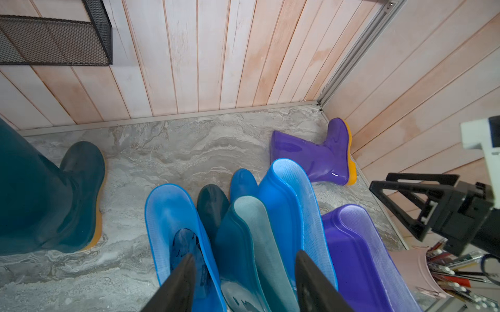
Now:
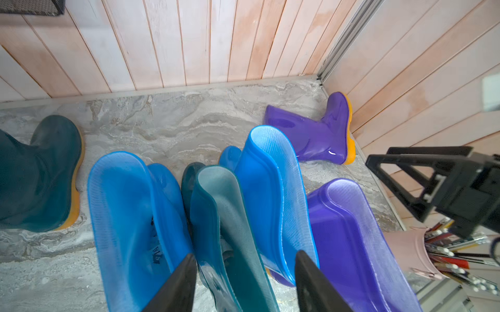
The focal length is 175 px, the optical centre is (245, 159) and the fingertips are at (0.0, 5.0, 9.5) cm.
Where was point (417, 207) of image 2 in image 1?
[416, 227]
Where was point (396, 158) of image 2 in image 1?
[395, 184]
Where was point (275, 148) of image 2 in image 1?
[292, 177]
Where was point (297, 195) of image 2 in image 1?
[313, 219]
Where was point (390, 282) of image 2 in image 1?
[399, 298]
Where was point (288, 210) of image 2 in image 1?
[306, 232]
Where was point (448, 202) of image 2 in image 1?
[440, 224]
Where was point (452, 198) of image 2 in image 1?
[444, 221]
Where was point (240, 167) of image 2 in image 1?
[261, 193]
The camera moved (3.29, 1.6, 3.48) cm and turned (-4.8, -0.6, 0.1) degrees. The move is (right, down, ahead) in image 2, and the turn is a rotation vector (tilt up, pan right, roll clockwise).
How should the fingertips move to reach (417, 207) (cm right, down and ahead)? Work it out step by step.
Match in image 1: (416, 227)
Lens distortion: small
Without the rotation = (416, 227) rotated by (4.8, 0.6, -0.1) degrees = (415, 211)
Shift in y = 211 − 207 = 4 px, too small to triangulate
Depth ≈ 18.5 cm
Right of the camera ≈ 18.2 cm
Down from the camera ≈ 4.7 cm
From the fingertips = (right, down, depth) − fingertips = (18.2, 4.7, 18.5) − (0.0, 5.0, 9.5) = (18.2, -0.3, 9.0) cm
If I closed now, would that point be between the fingertips? no
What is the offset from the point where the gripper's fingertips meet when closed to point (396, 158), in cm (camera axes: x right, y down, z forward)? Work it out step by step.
Match in image 1: (395, 184)
Lens distortion: small, but non-square pixels can throw off triangulation
Depth ≈ 20.7 cm
Right of the camera = (x − centre x) × depth / focal length = (396 − 245) × 20.7 / 175 = 17.9 cm
Down from the camera = (y − centre y) × depth / focal length = (158 − 159) × 20.7 / 175 = -0.1 cm
From the fingertips = (right, down, depth) − fingertips = (17.9, -0.1, 20.7) − (0.0, 5.0, 9.5) = (17.9, -5.1, 11.2) cm
If I closed now, would that point be between the fingertips? no
